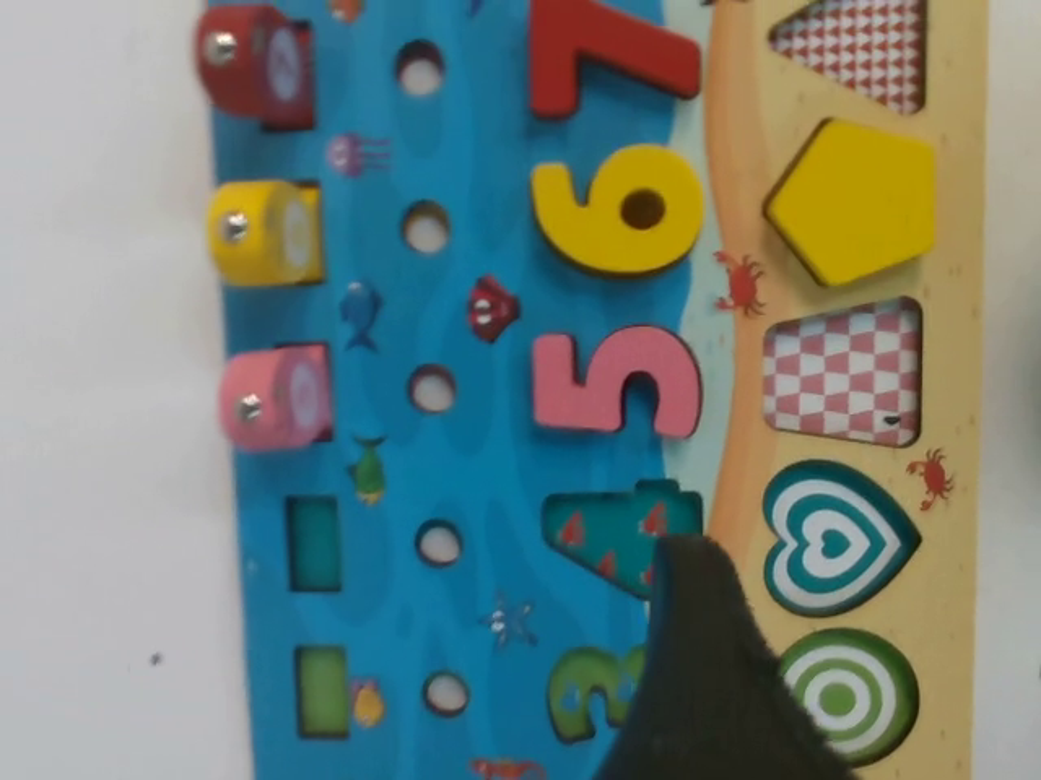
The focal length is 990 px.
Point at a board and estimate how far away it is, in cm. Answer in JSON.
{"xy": [594, 280], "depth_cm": 22.5}
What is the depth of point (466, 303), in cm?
23.0
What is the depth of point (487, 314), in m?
0.23
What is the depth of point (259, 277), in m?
0.21
